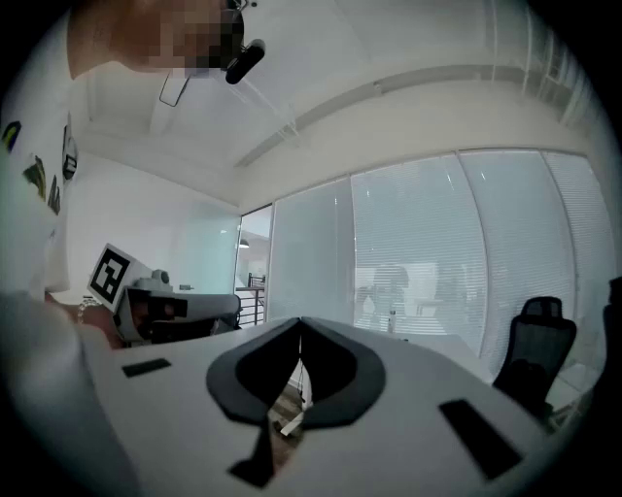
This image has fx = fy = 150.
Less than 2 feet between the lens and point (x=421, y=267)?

No

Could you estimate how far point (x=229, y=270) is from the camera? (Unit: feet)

Around 7.8 feet

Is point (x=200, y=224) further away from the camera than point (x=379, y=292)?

Yes

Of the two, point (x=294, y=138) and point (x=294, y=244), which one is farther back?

Point (x=294, y=138)

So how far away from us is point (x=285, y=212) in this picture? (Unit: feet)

Around 6.3 feet

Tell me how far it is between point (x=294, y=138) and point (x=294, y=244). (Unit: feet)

Around 5.6 feet

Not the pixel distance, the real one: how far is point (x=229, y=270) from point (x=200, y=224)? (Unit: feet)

Around 3.0 feet

